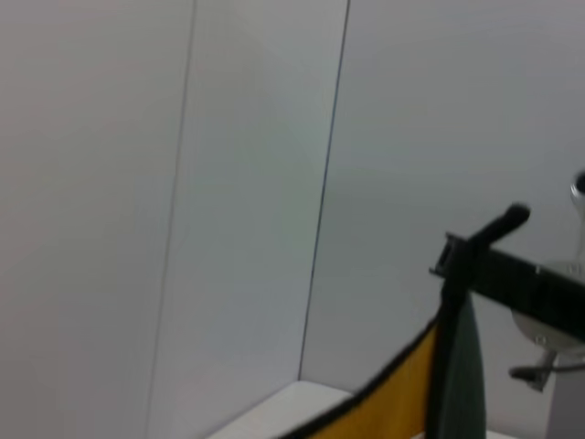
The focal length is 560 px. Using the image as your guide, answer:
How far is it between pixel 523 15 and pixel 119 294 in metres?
0.67

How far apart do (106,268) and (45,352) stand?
3.41 inches

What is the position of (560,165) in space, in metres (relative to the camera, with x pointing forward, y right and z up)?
(0.773, 0.377, 0.078)

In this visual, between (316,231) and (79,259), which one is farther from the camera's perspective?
(316,231)

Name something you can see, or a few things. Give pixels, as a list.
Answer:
- towel (462, 375)

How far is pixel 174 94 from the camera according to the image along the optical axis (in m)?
0.55

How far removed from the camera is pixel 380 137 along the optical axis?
35.11 inches

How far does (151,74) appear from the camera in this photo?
0.52 metres

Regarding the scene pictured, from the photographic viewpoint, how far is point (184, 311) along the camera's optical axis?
0.62 meters

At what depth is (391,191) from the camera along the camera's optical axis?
88.1cm

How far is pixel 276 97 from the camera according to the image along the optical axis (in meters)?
0.75

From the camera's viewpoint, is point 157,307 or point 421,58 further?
point 421,58

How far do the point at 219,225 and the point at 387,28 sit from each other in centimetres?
45.6

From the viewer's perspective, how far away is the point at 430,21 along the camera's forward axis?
2.828 feet

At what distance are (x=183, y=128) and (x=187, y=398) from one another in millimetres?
310

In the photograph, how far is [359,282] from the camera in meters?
0.90

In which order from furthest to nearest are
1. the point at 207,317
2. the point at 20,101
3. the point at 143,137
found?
the point at 207,317, the point at 143,137, the point at 20,101

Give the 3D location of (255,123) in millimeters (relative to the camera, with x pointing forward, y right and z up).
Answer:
(705, -39, 125)
